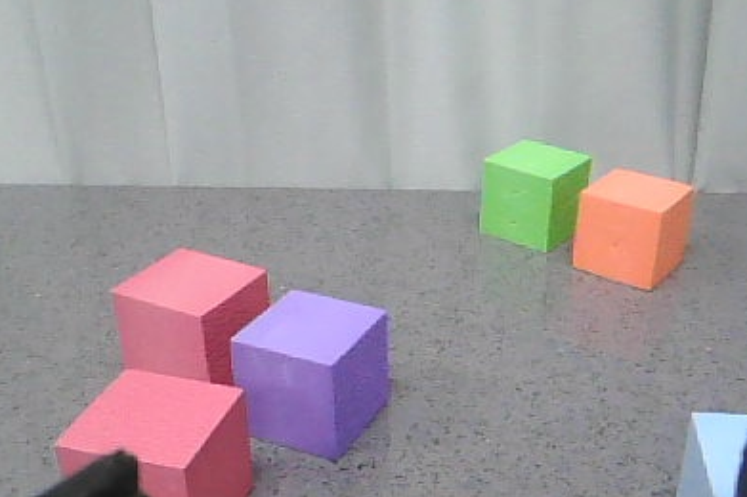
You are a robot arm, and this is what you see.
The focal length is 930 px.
Tap the purple cube at (310, 362) on its right side, camera view. Does the purple cube at (310, 362) end up farther or closer, relative to the blue block at (719, 436)?
farther
If the blue block at (719, 436) were nudged slightly rightward in the image, would it get farther sideways from the purple cube at (310, 362)?
yes
